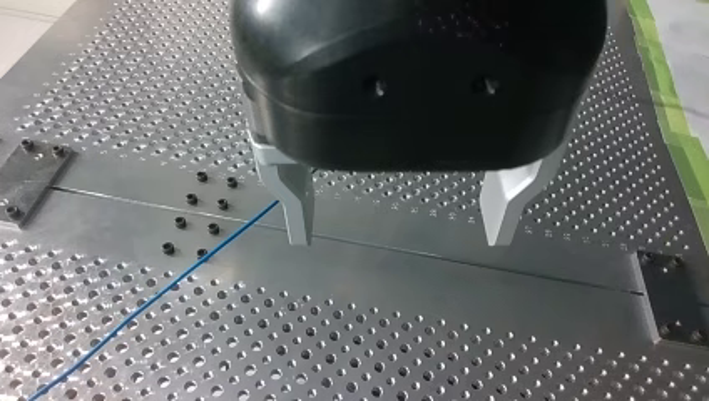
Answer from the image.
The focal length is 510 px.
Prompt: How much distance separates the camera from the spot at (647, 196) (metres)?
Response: 0.577 m

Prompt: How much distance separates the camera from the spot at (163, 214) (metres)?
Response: 0.475 m

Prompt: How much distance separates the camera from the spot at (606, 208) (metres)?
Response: 0.557 m

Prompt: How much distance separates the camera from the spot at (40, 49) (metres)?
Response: 0.602 m

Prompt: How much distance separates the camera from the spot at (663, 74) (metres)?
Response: 0.748 m

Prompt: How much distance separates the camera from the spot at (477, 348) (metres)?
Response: 0.431 m

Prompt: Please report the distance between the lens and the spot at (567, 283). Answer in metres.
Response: 0.486 m

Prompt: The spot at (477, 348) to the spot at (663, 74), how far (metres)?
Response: 0.567 m

